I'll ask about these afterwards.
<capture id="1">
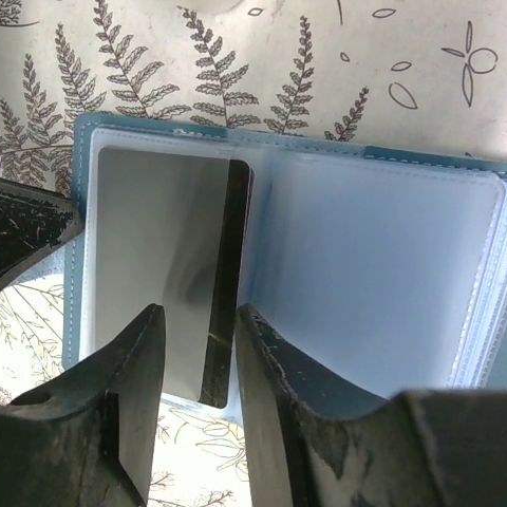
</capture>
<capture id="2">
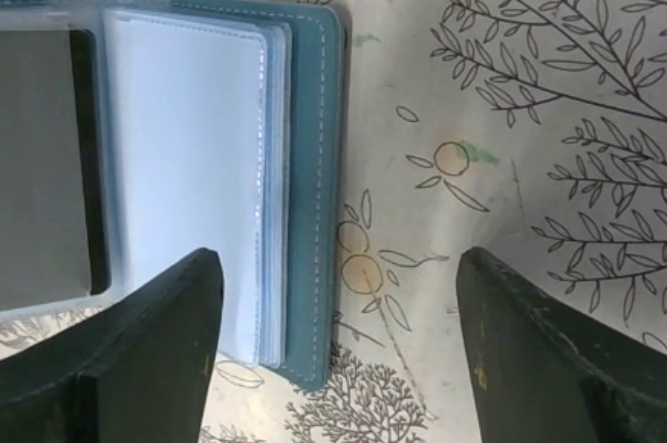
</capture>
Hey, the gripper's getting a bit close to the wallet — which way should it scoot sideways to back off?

right

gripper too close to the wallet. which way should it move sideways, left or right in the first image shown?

left

